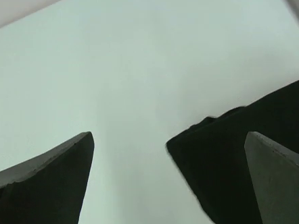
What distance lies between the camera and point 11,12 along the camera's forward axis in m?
0.576

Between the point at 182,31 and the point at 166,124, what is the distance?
196mm

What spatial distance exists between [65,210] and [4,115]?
0.530m

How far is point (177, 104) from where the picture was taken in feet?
1.503

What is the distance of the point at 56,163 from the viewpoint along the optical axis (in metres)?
0.096

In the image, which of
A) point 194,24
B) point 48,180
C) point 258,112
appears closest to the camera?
point 48,180

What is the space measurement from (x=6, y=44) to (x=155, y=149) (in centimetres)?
46.0

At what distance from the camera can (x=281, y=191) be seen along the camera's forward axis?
0.309ft

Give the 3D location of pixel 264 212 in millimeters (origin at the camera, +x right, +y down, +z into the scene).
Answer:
(51, 45, 112)

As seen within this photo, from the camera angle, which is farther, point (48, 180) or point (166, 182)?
point (166, 182)

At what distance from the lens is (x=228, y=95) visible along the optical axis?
0.436m

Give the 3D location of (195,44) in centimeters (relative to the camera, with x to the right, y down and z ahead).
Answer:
(8.6, -12.7, 49.7)

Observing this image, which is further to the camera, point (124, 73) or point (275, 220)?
point (124, 73)

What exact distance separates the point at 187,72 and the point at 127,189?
0.755 feet

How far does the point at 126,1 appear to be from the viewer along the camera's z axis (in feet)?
1.940

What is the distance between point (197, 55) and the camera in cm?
48.7

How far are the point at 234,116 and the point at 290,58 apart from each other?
0.157 meters

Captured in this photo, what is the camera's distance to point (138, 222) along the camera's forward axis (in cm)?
39.2

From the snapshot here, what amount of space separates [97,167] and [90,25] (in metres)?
0.321

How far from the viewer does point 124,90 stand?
19.76 inches

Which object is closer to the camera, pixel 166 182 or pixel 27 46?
pixel 166 182

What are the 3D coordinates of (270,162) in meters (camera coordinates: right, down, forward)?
(0.050, 0.021, 0.105)

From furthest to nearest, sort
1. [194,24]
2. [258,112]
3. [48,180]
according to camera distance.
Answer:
[194,24] > [258,112] > [48,180]
